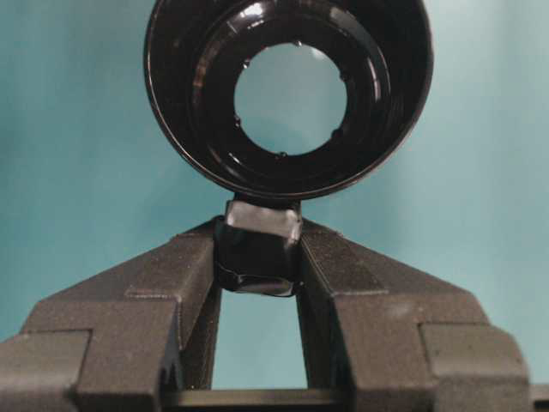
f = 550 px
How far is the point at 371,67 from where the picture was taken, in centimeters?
15.4 centimeters, roughly.
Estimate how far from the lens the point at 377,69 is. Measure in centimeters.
I'd estimate 15.3 centimeters.
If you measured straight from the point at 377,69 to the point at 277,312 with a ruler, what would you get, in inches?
About 4.5 inches, straight-line.
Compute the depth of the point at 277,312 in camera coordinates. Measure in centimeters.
22.7 centimeters or so.
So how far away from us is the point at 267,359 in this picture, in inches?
Roughly 8.9 inches.
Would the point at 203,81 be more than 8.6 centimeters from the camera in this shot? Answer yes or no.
Yes
